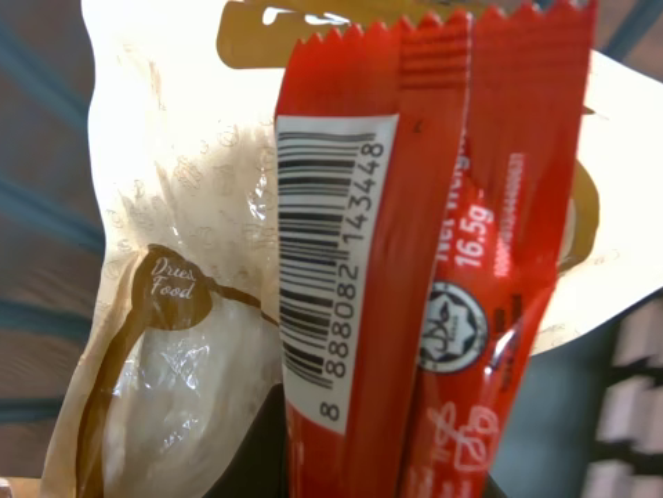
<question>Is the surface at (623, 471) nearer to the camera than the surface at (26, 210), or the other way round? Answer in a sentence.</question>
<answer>Pretty sure it's the surface at (26, 210).</answer>
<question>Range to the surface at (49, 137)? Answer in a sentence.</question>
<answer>The depth is 152 millimetres.</answer>
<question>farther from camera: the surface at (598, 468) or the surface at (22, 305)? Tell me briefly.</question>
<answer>Probably the surface at (598, 468).</answer>
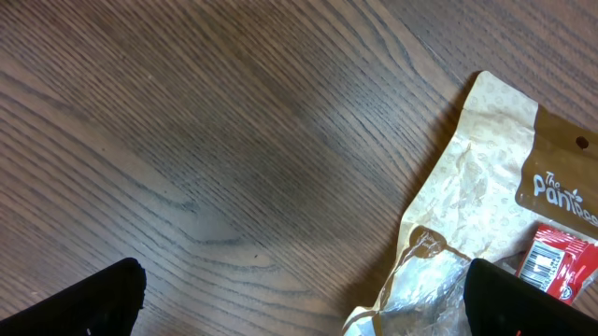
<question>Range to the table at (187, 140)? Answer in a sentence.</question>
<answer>The depth is 184 millimetres.</answer>
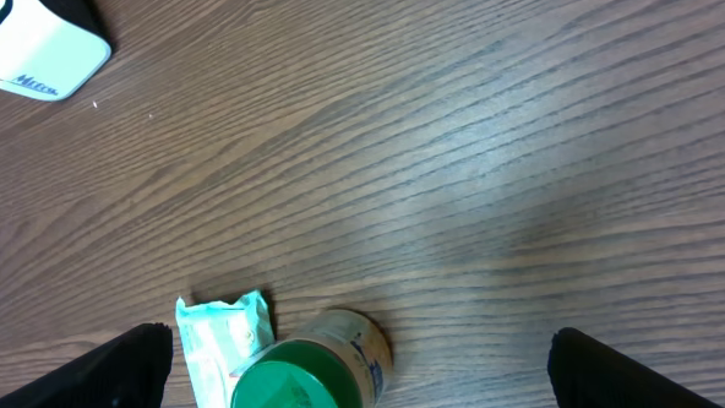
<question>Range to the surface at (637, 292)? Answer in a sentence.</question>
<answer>The depth is 213 millimetres.</answer>
